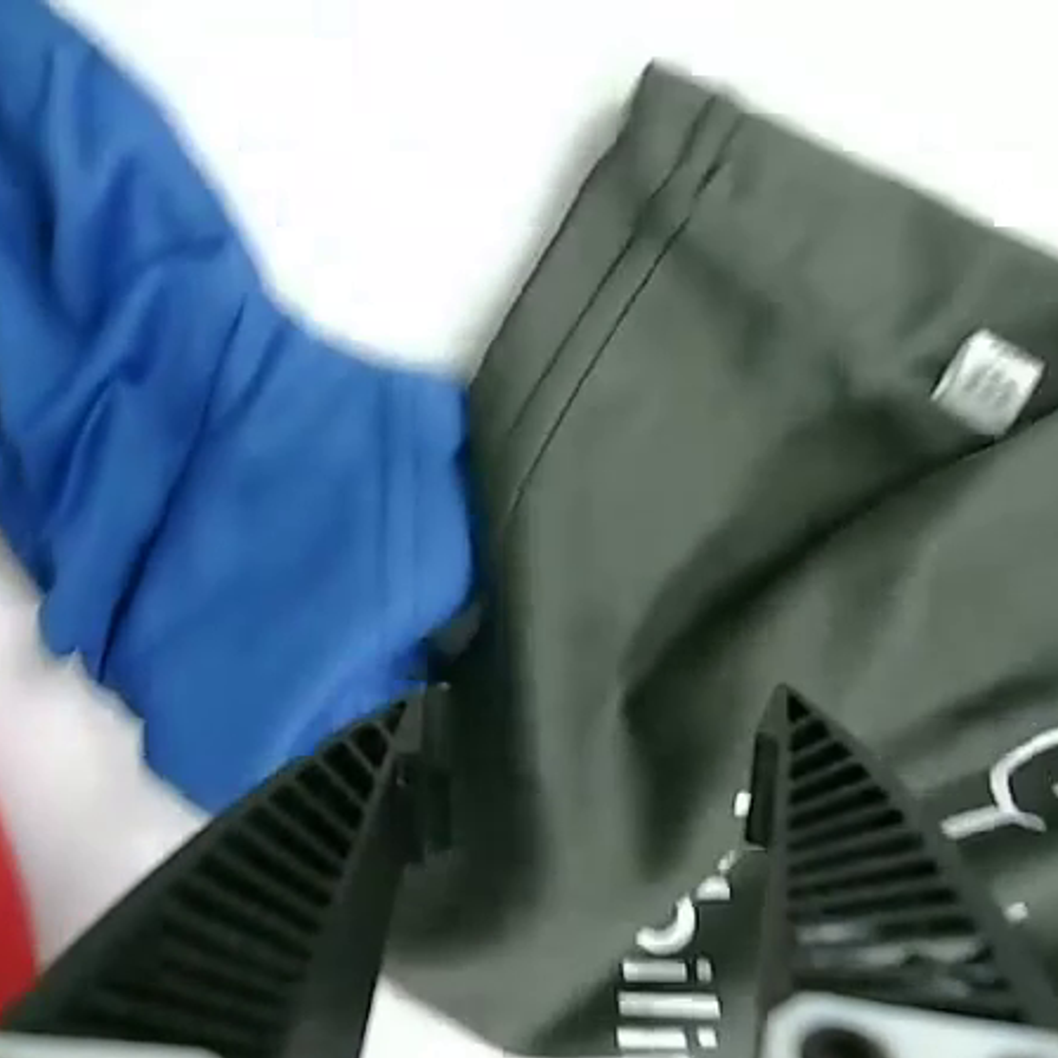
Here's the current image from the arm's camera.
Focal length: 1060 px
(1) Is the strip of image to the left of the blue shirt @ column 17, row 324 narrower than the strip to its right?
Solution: yes
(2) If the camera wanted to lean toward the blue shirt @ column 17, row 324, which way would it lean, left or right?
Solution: left
